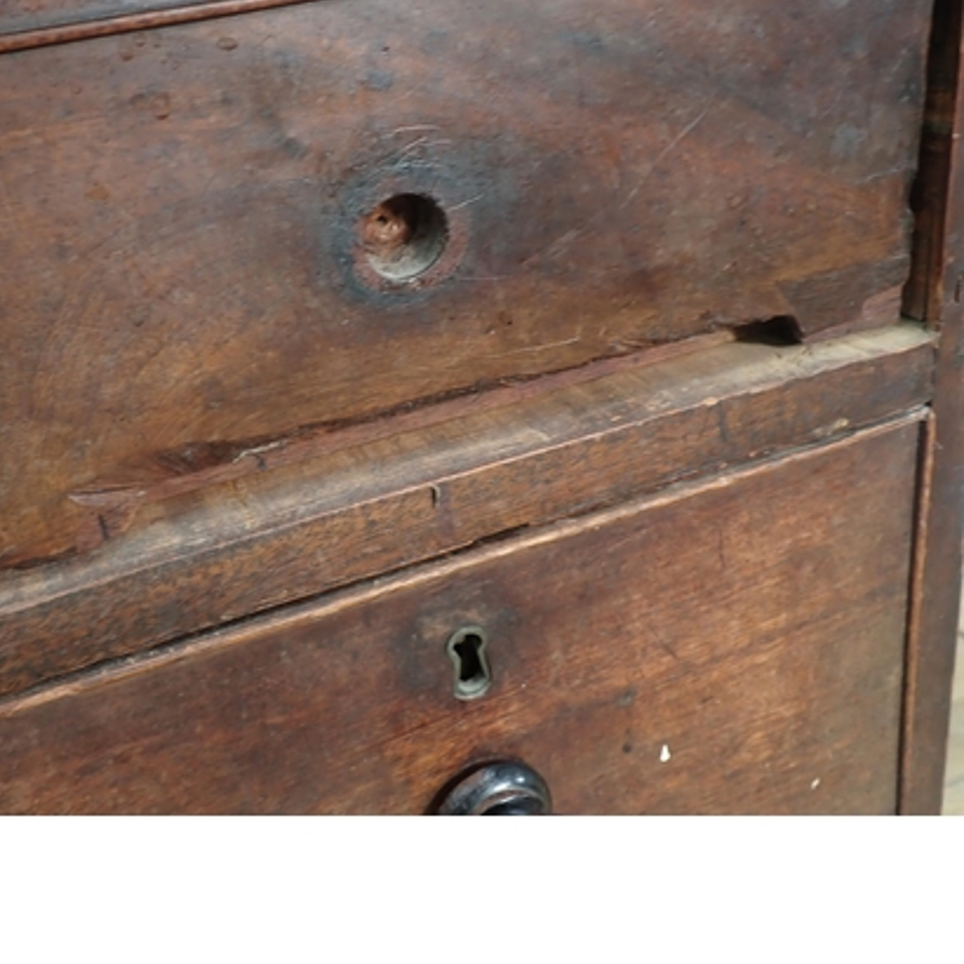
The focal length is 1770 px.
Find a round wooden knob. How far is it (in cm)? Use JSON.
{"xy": [497, 793], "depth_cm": 53.3}
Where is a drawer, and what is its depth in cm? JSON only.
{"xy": [570, 673], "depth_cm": 54.2}
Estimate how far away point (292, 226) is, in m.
0.47
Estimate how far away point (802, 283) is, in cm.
53.9
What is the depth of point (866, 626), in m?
0.58
